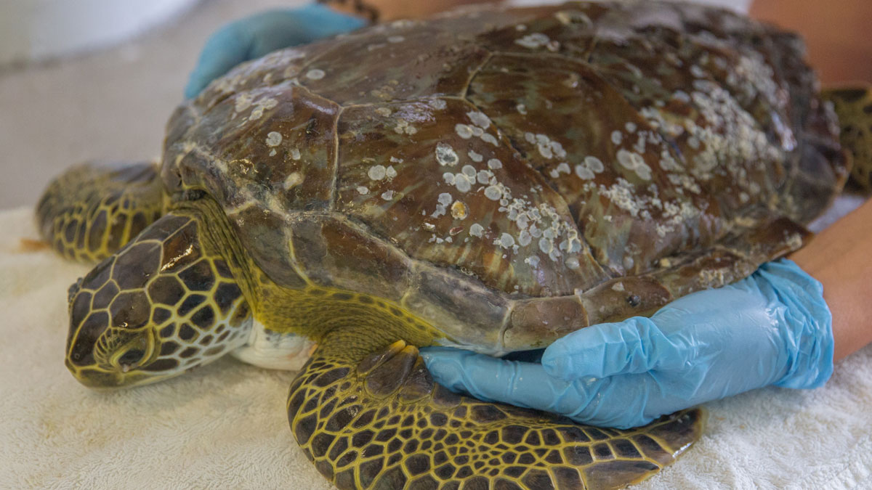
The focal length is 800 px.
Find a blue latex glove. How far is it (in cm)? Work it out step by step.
Location: (665, 353)
Endpoints: (439, 381), (829, 321)
Span in pixels = sqrt((829 - 439)^2 + (381 - 321)^2) = 395 px
Physical span: about 20.0 cm
Depth = focal length * physical span / span in pixels = 800 * 20.0 / 395 = 40.5 cm
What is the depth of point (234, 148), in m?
0.41
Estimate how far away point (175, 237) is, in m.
0.42
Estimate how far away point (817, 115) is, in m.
0.57
